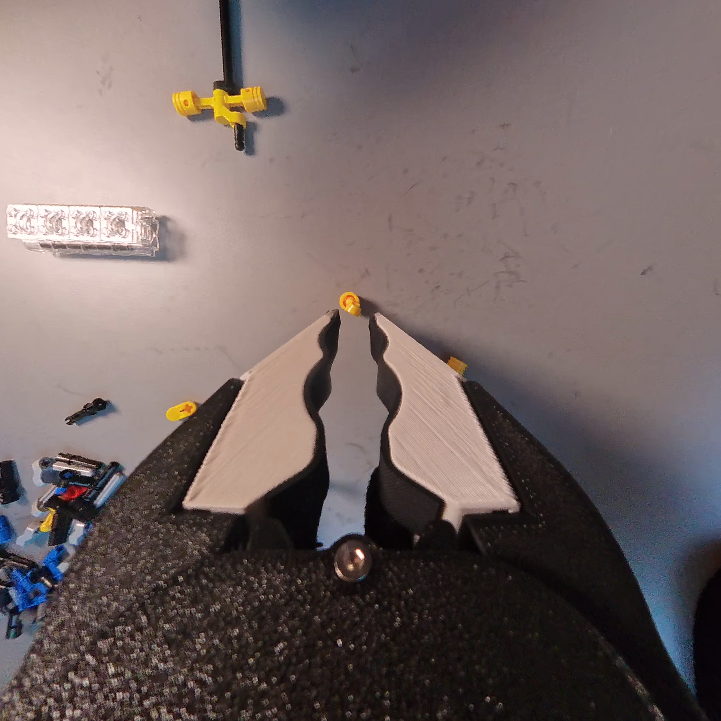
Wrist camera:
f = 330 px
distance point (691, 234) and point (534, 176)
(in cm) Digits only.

8.0

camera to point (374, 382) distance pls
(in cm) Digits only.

17.6

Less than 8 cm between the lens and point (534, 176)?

no

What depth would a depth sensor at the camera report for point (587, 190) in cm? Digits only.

15.8

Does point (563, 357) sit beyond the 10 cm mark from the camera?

yes

